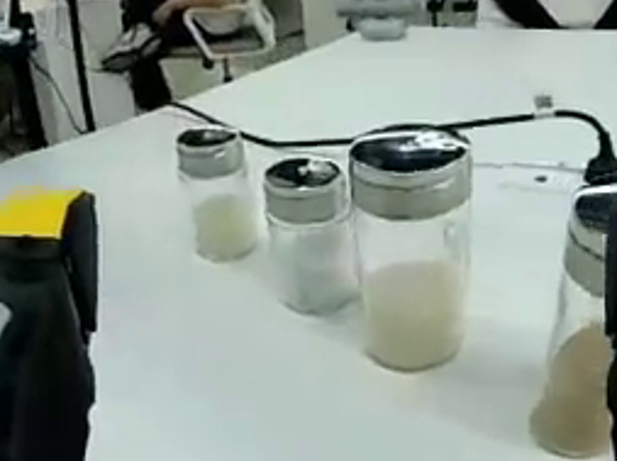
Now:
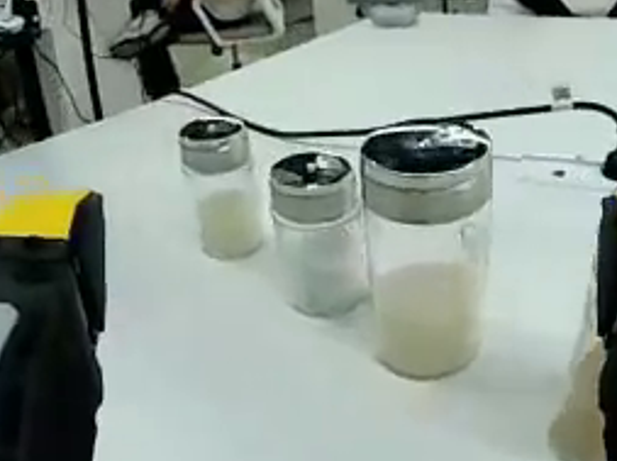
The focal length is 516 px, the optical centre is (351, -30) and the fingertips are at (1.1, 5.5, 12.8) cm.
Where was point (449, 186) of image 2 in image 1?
[429, 184]
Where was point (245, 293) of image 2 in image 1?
[237, 293]
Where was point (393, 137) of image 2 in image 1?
[380, 141]
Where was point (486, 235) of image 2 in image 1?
[467, 235]
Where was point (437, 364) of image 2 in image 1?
[423, 357]
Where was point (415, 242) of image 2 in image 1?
[400, 240]
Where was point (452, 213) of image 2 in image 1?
[432, 209]
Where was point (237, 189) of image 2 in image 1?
[232, 193]
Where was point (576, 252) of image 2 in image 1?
[553, 251]
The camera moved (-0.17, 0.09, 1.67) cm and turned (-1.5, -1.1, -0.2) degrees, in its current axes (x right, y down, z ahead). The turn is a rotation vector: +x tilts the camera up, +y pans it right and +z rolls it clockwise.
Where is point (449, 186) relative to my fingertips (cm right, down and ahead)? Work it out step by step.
Match in image 1: (429, 184)
Lens distortion: noticeable, but triangulation still works here
Corrected for the turn = (429, 184) rotated by (1.5, 1.1, 0.2) degrees = (438, 169)
Shift in y = 169 - 186 = -17 px
Pixels from centre = 169 - (-30) = 199 px
Depth = (focal length · move down - pixels from centre · move ahead) / shift = (516 · 0.09 - 199 · 1.67) / (-17) = (46.44 - 332.33) / (-17) = -285.89 / (-17) = 16.8 cm
Right of the camera ≈ 3.5 cm
Down from the camera ≈ 7.6 cm
Offset = (right, down, depth) - fingertips = (3.5, 7.6, 16.8) - (1.1, 5.5, 12.8) = (2.4, 2.1, 4.0) cm
Would closing now pinch that exact spot? no
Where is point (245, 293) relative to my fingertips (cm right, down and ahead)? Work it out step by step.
Match in image 1: (237, 293)
Lens distortion: too large to triangulate
Depth by eye ≈ 25.3 cm
Right of the camera ≈ -6.2 cm
Down from the camera ≈ 18.9 cm
Offset = (right, down, depth) - fingertips = (-6.2, 18.9, 25.3) - (1.1, 5.5, 12.8) = (-7.3, 13.4, 12.5) cm
Would closing now pinch that exact spot? no
